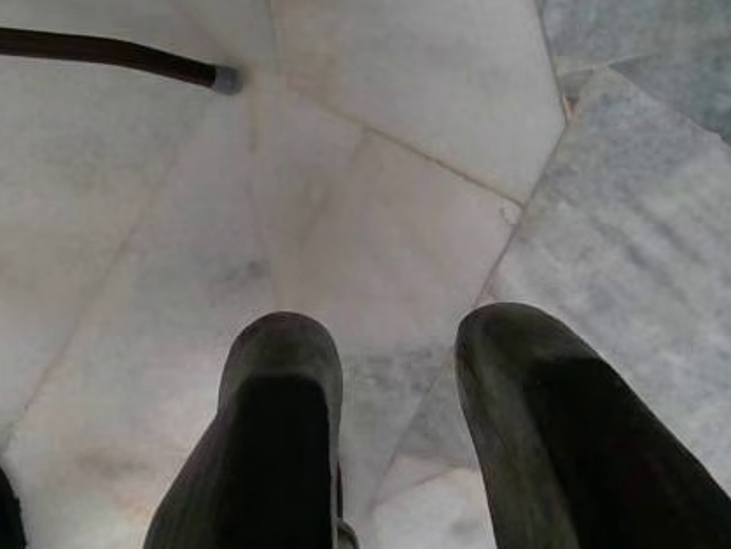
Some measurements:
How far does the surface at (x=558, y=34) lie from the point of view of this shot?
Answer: about 27.3in
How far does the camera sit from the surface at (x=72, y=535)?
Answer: about 23.9in
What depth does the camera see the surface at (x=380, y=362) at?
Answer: about 25.6in
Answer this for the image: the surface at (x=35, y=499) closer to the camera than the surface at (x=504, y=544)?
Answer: no
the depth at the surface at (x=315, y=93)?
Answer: about 26.3in
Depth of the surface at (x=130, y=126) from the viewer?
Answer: about 25.6in
